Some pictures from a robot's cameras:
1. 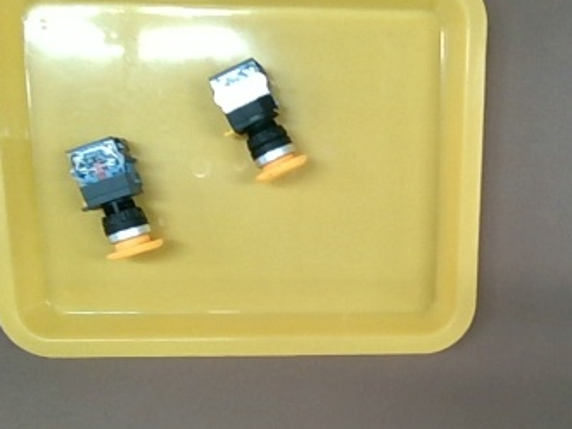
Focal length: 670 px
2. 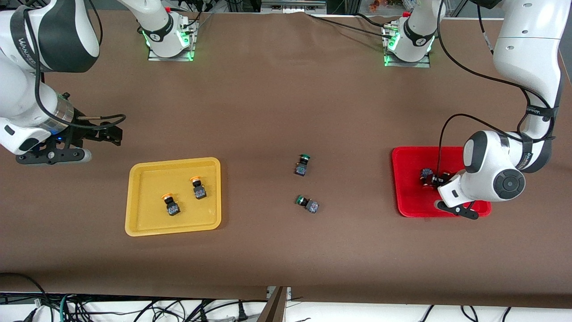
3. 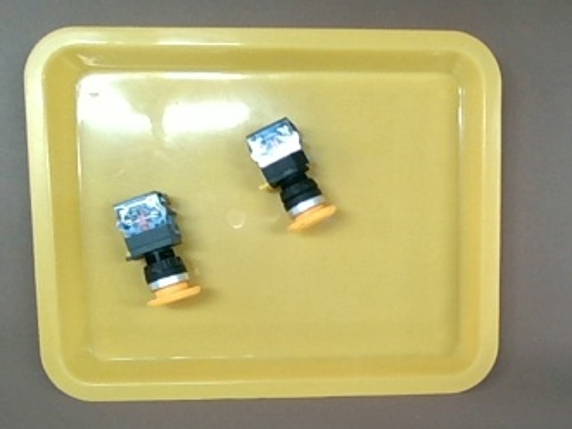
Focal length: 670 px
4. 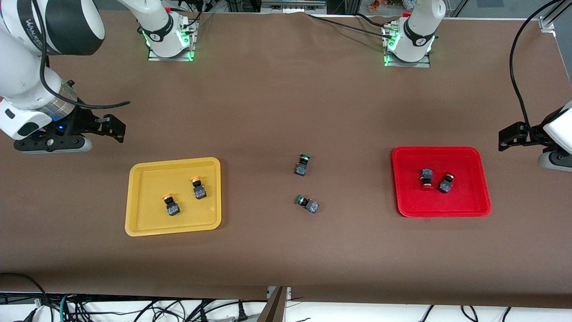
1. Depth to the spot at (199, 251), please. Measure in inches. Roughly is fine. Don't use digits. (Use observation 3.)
Twenty inches.
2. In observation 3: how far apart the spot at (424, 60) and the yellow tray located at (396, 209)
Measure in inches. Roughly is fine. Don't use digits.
Four inches.
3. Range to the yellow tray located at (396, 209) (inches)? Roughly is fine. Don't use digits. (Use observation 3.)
Twenty inches.
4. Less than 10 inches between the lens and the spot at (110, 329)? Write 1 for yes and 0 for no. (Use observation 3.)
0
